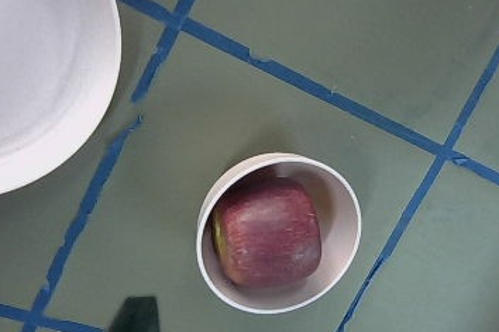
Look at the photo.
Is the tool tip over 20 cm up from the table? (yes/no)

Yes.

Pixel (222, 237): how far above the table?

Around 4.7 cm.

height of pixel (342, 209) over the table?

Around 3.5 cm.

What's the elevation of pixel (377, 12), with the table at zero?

Around 0.0 cm.

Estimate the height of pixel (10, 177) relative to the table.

Around 2.3 cm.

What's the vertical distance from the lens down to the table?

Around 43.9 cm.

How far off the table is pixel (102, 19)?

Around 2.1 cm.

